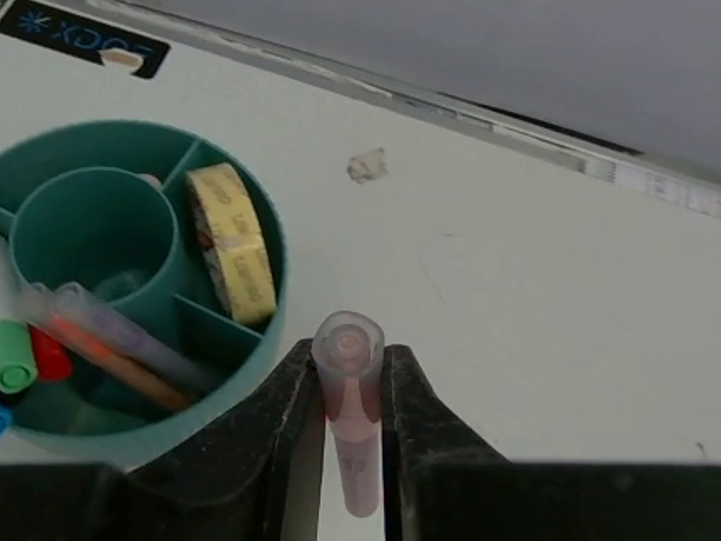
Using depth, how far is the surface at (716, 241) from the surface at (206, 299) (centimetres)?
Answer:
Approx. 34.8 cm
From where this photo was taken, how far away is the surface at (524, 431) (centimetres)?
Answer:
Approx. 36.5 cm
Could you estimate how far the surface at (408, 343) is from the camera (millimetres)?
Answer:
Approx. 380 mm
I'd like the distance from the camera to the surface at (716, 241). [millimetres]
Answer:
Approx. 441 mm
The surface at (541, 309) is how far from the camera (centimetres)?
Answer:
Approx. 40.1 cm
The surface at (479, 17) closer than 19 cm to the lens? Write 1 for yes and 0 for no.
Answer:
0
